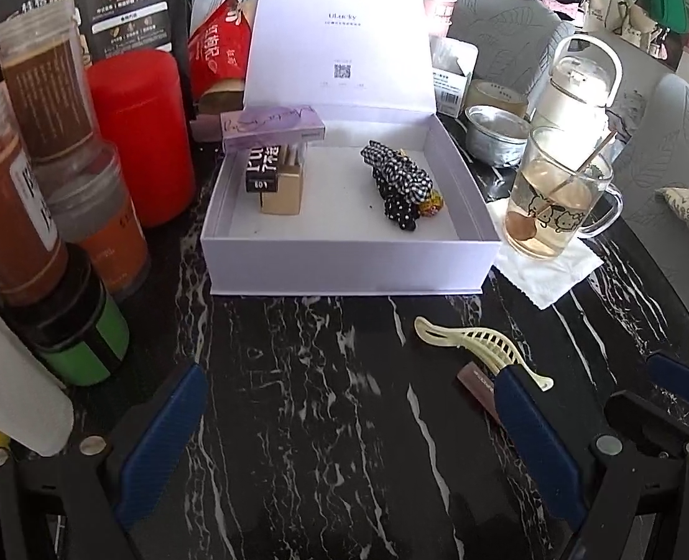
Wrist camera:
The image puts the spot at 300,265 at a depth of 27.3 centimetres.
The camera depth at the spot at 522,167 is 30.9 centimetres.
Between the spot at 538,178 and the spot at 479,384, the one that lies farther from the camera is the spot at 538,178.
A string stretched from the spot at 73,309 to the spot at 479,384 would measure 26.4 centimetres.
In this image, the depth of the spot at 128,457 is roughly 6.6 centimetres.
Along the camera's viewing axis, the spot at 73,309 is 18.2 centimetres out.
